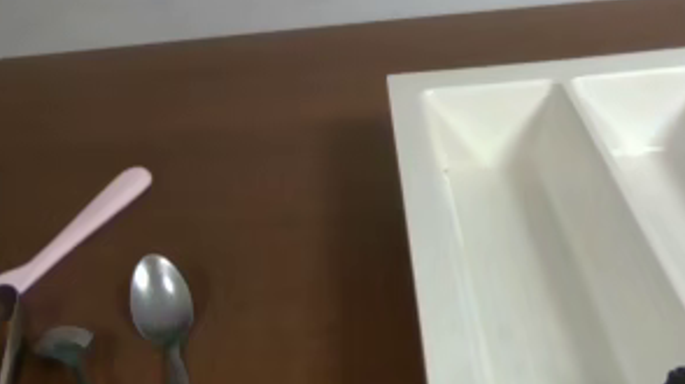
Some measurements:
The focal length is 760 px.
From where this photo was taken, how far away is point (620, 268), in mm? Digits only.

324

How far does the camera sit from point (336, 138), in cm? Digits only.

46.6

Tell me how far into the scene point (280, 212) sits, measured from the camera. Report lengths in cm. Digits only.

41.2

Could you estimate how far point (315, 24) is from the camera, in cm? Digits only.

60.8

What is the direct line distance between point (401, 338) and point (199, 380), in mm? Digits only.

88

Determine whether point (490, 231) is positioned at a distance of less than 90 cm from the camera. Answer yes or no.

yes

